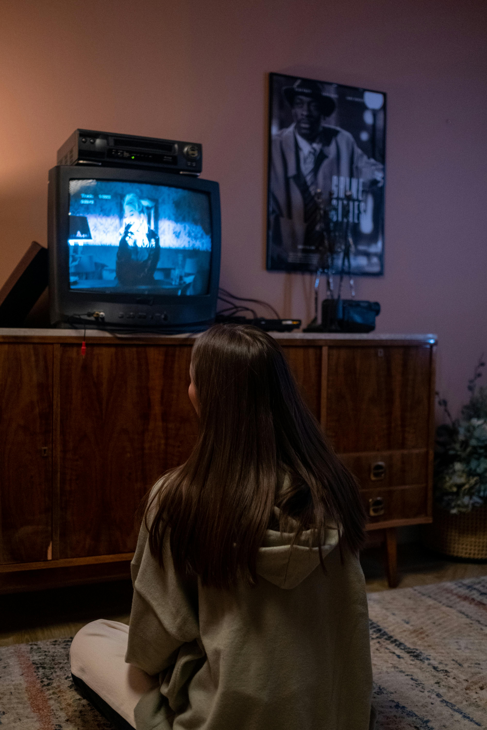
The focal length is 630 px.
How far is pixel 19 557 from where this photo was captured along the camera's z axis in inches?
71.7

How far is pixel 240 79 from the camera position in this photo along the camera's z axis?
254cm

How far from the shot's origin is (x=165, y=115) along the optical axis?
242cm

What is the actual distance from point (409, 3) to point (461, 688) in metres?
2.74

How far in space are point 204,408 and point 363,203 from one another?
1970mm

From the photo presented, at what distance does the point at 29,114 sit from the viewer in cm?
224

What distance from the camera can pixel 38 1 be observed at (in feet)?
7.32

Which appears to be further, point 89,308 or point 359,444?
point 359,444

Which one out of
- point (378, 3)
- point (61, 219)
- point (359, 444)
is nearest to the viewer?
point (61, 219)

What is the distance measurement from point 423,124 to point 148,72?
50.7 inches

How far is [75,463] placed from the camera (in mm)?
1869

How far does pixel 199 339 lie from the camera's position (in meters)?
1.11

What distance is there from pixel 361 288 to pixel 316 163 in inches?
22.4

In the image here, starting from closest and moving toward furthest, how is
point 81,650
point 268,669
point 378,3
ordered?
point 268,669
point 81,650
point 378,3

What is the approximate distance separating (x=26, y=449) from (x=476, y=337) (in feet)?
7.19

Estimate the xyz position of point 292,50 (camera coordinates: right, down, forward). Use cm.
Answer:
(20, -130, 262)

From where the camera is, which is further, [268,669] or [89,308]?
[89,308]

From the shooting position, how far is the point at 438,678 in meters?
1.73

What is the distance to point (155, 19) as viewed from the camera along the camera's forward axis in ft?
7.84

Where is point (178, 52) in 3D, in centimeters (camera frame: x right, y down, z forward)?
(-25, -120, 243)

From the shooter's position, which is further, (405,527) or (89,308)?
(405,527)

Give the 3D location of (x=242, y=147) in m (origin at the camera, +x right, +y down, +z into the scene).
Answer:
(-0.01, -0.88, 2.56)

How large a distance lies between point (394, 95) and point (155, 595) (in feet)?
8.28
